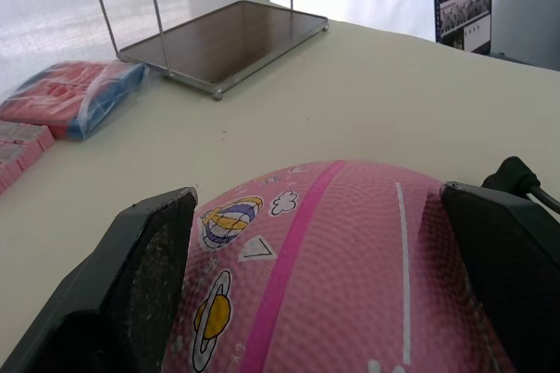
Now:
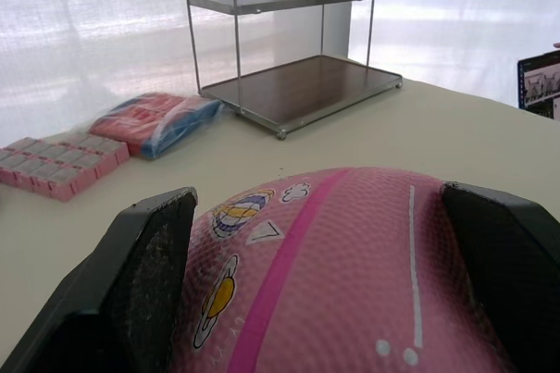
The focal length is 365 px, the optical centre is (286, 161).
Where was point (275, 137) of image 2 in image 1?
[211, 98]
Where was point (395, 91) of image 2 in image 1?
[322, 35]
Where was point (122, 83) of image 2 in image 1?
[21, 53]
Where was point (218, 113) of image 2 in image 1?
[145, 78]
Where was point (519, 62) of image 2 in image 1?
out of view
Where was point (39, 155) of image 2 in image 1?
out of view
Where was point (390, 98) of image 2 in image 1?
[318, 43]
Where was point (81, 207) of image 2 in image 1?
[14, 207]
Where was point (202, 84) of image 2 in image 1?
[119, 47]
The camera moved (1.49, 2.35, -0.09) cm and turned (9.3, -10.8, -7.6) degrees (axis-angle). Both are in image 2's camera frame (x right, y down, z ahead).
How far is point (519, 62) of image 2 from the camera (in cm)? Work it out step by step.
Match in image 1: out of view, so can't triangulate
Depth by eye ≈ 81.1 cm
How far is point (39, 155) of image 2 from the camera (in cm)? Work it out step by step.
Match in image 1: out of view, so can't triangulate
Depth by eye ≈ 45.2 cm
